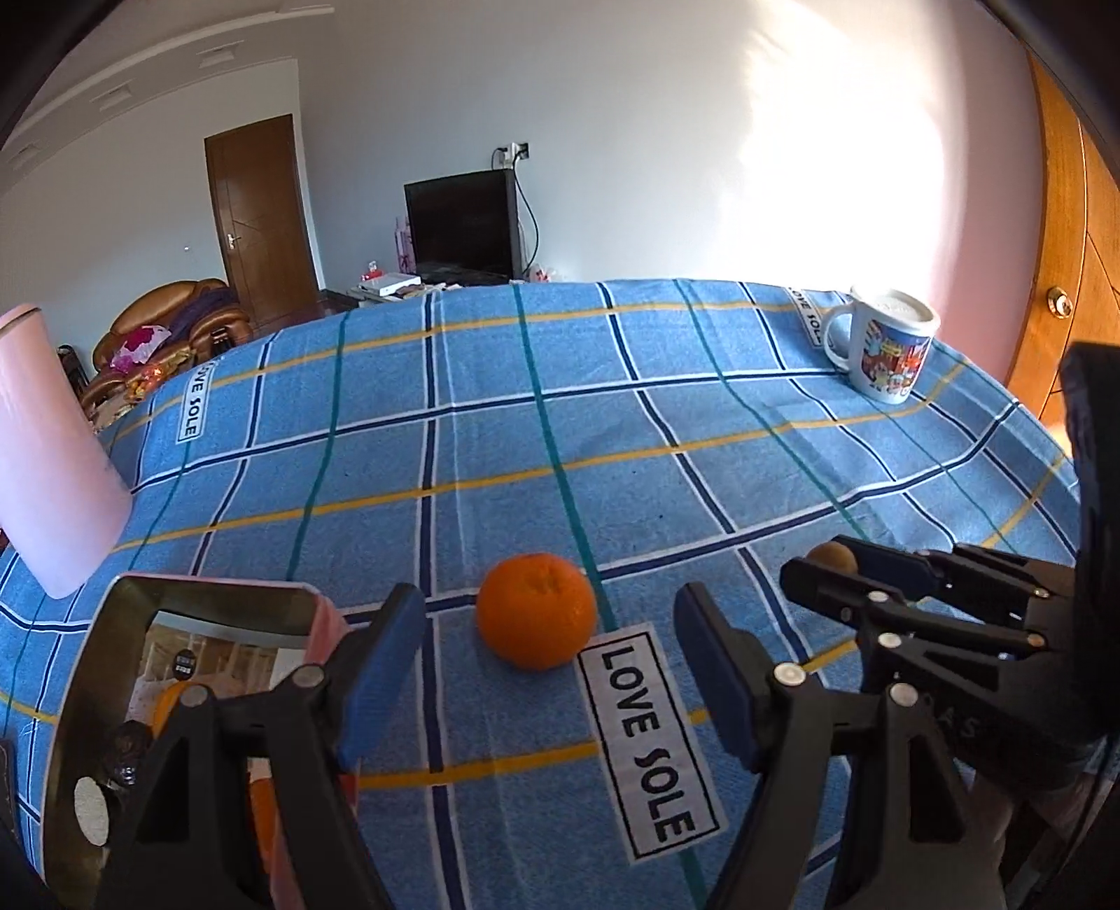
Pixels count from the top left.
1. Compute the depth of the kiwi in camera coordinates. Measure in cm.
Around 14.4 cm.
2. Estimate the orange's real width, not how big it looks in the image. Measure in cm.
Around 4.5 cm.
3. Depth reading at the open pink box? Measure in cm.
Around 12.9 cm.
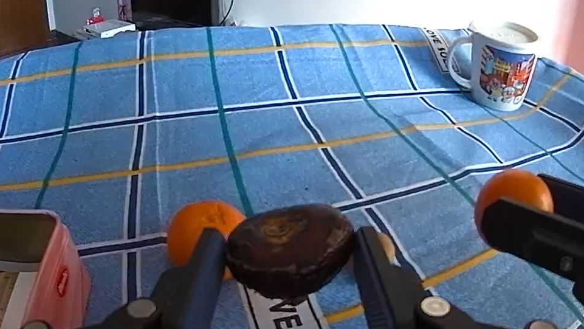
4. Compute the depth of the printed mug in camera coordinates. Measure in cm.
Around 38.0 cm.
5. Estimate the dark brown fruit's real width, not how big it looks in the image. Measure in cm.
Around 4.0 cm.
6. Depth reading at the blue checked tablecloth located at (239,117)? Measure in cm.
Around 35.1 cm.
